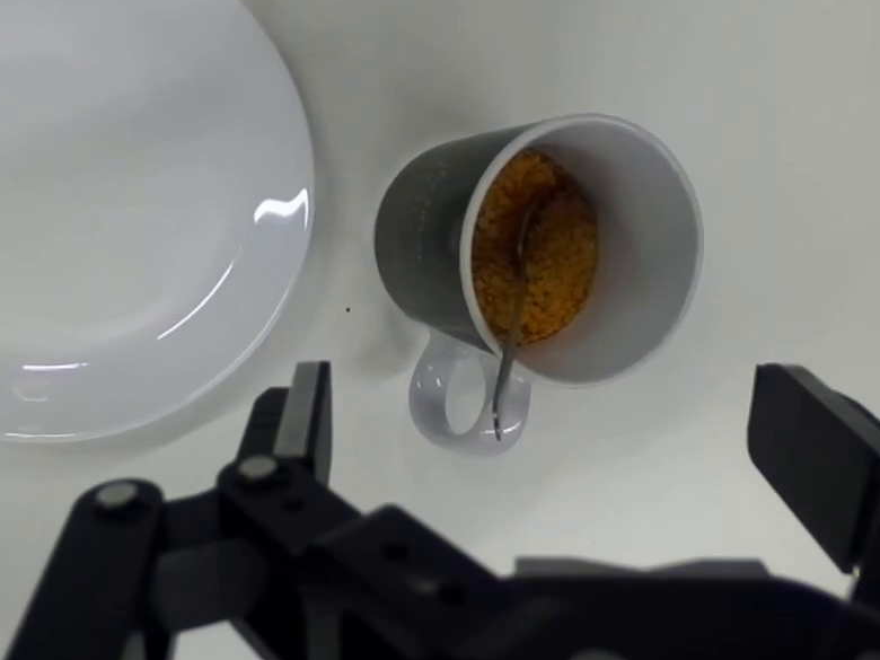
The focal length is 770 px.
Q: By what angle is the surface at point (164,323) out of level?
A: 9 deg
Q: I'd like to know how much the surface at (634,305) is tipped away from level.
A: 86 deg
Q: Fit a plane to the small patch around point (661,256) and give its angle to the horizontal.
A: 88 deg
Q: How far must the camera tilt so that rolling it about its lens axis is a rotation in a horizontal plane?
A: 23 deg
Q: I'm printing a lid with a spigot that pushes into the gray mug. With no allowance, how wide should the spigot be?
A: 84 mm
